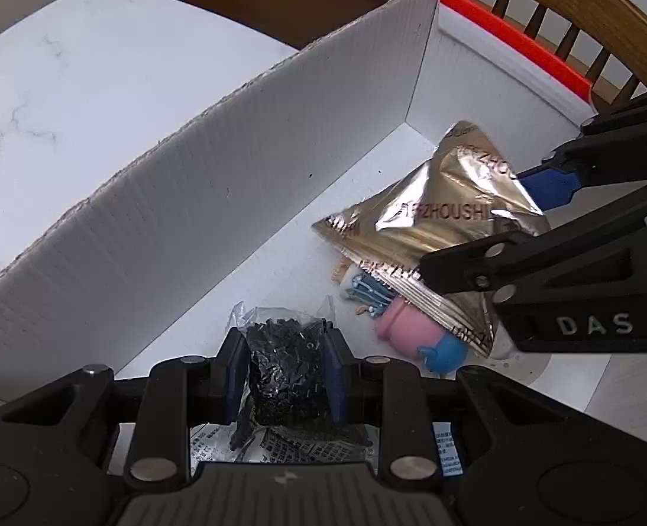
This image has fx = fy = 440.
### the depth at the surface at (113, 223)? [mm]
128 millimeters

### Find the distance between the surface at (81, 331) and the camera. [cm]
14.9 centimeters

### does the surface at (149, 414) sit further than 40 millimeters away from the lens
Yep

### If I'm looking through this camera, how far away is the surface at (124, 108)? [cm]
27.3 centimeters

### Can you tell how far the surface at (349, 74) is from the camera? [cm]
18.1 centimeters

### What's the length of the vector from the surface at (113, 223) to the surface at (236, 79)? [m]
0.199 meters

